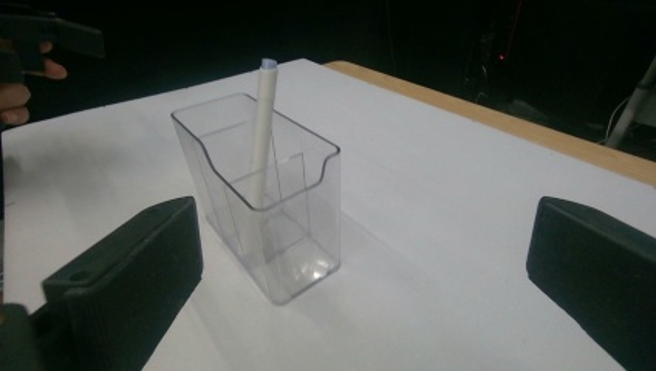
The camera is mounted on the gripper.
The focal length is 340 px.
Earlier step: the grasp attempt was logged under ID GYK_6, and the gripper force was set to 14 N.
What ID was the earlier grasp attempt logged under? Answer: The grasp attempt was logged under ID GYK_6.
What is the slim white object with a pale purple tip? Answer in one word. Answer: Pen
How distant is the spot at pixel (369, 71) from the pen at (263, 130)? Answer: 51.5 cm.
What's the depth of the pen at (263, 130) in this frame? Answer: 24.2 cm.
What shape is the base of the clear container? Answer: Roughly rectangular
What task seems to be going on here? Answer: The gripper seems to be putting a pen into a clear holder or taking it out.
I need the actual distance from the spot at pixel (605, 135) to the box at (259, 194), not the on-screen one. Answer: 189.4 cm.
